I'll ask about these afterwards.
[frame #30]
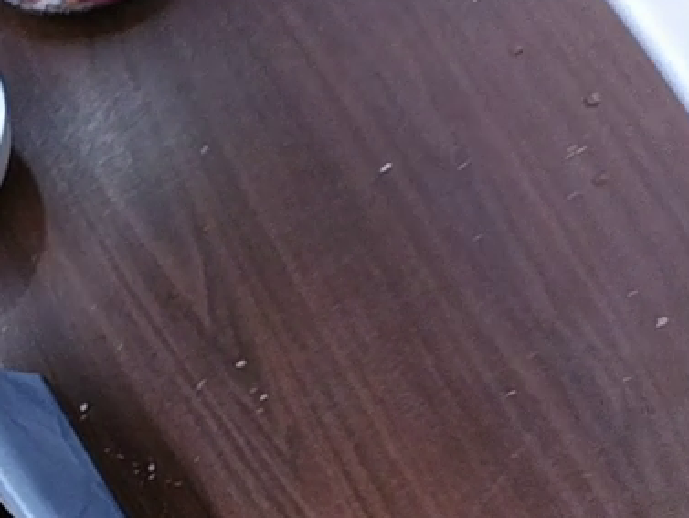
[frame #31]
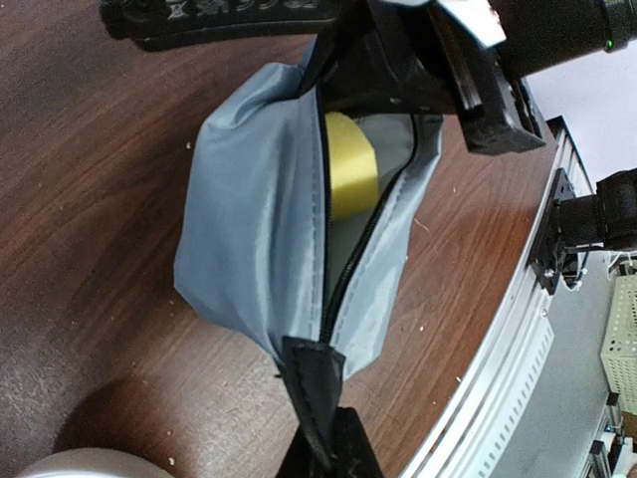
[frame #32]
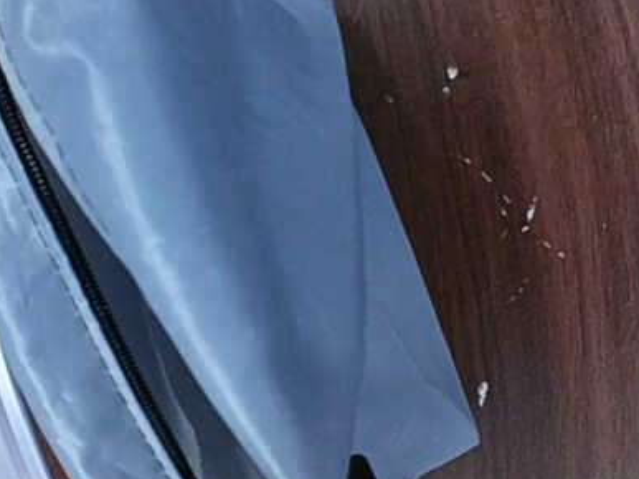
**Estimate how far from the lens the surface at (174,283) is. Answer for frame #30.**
~13.4 in

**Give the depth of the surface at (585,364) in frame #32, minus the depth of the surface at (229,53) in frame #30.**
-8.6 in

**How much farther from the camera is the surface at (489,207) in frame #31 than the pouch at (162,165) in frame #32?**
9.4 in

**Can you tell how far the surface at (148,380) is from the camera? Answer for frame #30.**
~12.6 in

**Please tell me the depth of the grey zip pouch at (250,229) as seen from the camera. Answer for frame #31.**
~3.5 in

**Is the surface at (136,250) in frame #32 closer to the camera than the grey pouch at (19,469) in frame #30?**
yes

